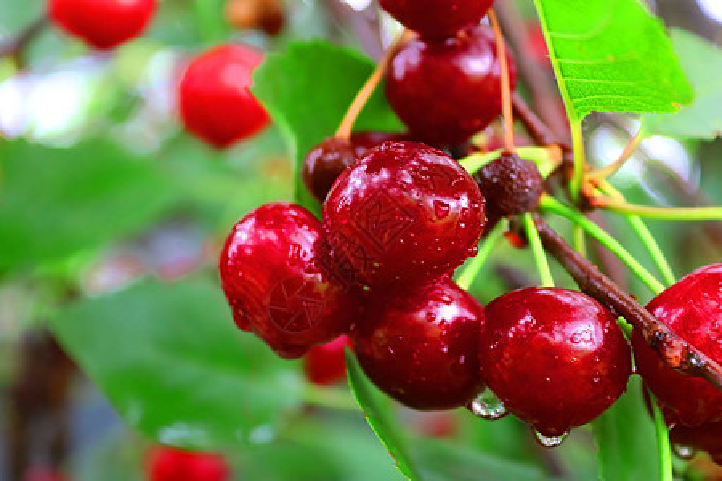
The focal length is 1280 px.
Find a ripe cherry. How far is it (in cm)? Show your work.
Location: (403, 215)
Edge pixels: (326, 230), (483, 201)
Apparent size = √((483 - 326)² + (230 - 201)²) = 160 px
True size ≈ 1.8 cm
Depth = focal length × true size / apparent size = 1280 × 1.8 / 160 = 14.4 cm
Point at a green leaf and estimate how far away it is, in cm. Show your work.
Location: (180, 364)
Edge pixels: (61, 313), (283, 412)
Apparent size = √((283 - 61)² + (412 - 313)²) = 243 px
True size ≈ 4.6 cm
Depth = focal length × true size / apparent size = 1280 × 4.6 / 243 = 24.2 cm
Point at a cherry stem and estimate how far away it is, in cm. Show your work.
Location: (504, 82)
Edge pixels: (493, 10), (512, 151)
Apparent size = √((512 - 493)² + (151 - 10)²) = 142 px
True size ≈ 1.8 cm
Depth = focal length × true size / apparent size = 1280 × 1.8 / 142 = 16.2 cm
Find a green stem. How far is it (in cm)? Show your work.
Location: (604, 241)
Edge pixels: (544, 196), (663, 289)
Apparent size = √((663 - 544)² + (289 - 196)²) = 151 px
True size ≈ 1.9 cm
Depth = focal length × true size / apparent size = 1280 × 1.9 / 151 = 16.1 cm
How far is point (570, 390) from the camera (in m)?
0.14
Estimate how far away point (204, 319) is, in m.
0.25
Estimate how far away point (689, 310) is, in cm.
14.3
